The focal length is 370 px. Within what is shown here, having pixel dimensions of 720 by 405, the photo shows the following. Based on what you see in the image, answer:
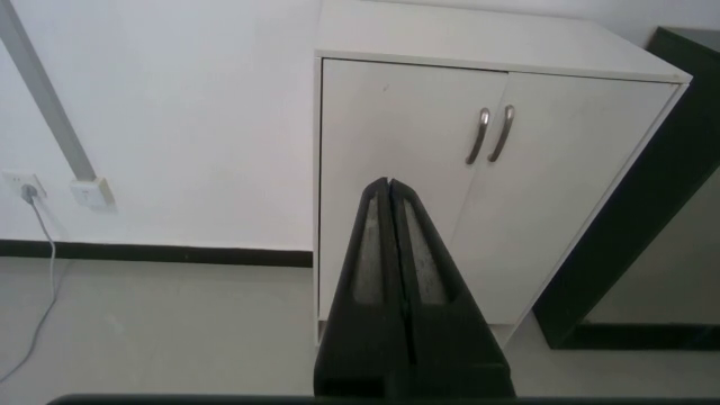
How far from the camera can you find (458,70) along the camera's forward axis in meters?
0.46

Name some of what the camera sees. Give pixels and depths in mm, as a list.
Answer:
- white cabinet (473, 169): 556 mm

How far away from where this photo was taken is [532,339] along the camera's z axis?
101.2cm

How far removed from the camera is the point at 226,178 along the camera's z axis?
89.1cm

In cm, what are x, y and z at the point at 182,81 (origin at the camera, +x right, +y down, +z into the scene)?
(-34.6, -24.8, 73.6)

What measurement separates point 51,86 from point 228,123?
0.34 meters

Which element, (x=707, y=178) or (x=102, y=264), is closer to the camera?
(x=707, y=178)

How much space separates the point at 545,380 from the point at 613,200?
0.49 m

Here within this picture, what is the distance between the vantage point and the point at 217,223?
0.99 metres

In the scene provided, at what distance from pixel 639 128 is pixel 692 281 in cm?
52.3

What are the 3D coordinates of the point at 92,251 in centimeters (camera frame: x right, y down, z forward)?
(-74.3, 12.9, 103.8)

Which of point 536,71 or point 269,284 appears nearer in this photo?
point 536,71

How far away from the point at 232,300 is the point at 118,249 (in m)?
0.36

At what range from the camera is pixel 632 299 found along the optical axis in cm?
84.8

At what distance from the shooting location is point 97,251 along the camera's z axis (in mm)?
1038

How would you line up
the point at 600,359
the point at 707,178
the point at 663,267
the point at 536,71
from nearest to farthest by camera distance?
the point at 536,71, the point at 707,178, the point at 663,267, the point at 600,359

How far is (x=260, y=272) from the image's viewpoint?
3.513 ft

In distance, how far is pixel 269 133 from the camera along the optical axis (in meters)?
0.81
